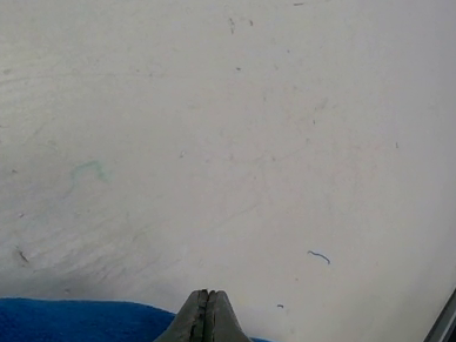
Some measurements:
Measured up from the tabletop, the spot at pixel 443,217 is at 0.0 cm.
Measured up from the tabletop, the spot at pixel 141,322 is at 3.2 cm.
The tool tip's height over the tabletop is 4.0 cm.
